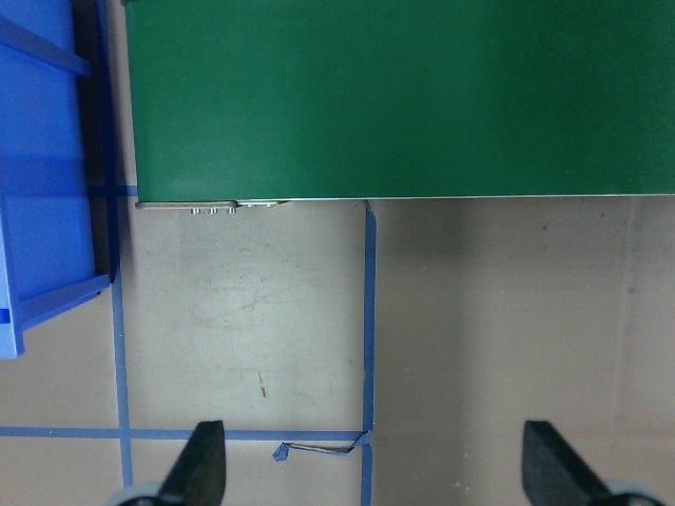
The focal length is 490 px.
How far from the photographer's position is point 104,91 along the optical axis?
43.6 cm

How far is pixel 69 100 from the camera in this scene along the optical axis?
41.5 centimetres

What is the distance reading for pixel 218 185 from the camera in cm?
37.7

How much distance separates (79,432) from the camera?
48.1cm

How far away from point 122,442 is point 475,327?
1.186 ft

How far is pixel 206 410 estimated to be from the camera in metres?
0.48

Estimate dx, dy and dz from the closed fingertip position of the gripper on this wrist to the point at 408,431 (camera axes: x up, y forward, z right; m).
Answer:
(-0.115, 0.316, 0.054)

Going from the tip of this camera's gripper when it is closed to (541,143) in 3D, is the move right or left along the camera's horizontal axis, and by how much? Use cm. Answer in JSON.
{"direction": "right", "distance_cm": 14.0}

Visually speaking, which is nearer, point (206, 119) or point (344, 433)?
point (206, 119)

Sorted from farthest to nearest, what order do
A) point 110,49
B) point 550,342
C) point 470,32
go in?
point 550,342, point 110,49, point 470,32

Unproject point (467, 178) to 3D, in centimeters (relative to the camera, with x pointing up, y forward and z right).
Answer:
(5.8, 37.4, 9.7)

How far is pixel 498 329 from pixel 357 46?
0.923ft

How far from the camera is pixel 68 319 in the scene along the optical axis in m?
0.46

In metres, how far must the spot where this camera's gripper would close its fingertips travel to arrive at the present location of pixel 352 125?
0.26

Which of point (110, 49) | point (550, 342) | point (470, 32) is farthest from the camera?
point (550, 342)

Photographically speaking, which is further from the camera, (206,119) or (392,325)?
(392,325)

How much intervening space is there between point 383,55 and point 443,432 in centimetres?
34.8

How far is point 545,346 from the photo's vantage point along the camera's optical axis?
1.521 feet

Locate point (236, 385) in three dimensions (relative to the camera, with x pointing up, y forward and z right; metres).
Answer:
(-0.126, 0.472, -0.100)

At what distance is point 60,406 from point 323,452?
26.1cm

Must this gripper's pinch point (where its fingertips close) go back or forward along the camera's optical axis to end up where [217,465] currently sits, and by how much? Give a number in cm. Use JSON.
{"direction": "back", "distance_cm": 2.3}

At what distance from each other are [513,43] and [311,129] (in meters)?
0.16

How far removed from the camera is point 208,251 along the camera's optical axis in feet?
1.49

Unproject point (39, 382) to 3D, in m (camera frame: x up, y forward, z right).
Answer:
(-0.124, 0.473, -0.292)

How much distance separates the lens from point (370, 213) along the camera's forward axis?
448 mm

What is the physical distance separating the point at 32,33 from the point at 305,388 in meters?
0.37
